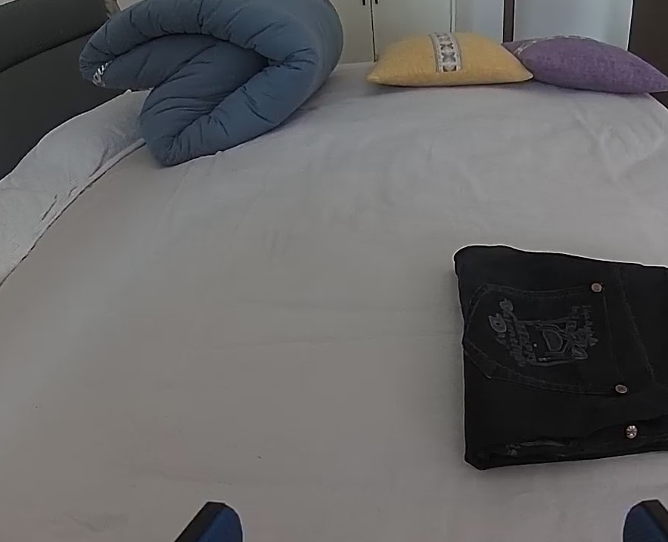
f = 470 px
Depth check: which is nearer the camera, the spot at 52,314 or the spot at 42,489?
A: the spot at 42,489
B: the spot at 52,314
A
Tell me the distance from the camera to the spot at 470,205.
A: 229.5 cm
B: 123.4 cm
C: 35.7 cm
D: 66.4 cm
D
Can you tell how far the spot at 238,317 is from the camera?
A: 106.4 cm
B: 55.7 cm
B
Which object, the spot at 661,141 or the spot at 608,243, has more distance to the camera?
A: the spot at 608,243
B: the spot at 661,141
B
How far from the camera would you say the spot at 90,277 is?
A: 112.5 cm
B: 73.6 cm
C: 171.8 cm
B
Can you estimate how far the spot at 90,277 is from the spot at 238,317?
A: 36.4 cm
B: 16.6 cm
A
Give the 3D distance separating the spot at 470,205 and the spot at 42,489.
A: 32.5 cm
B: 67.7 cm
B
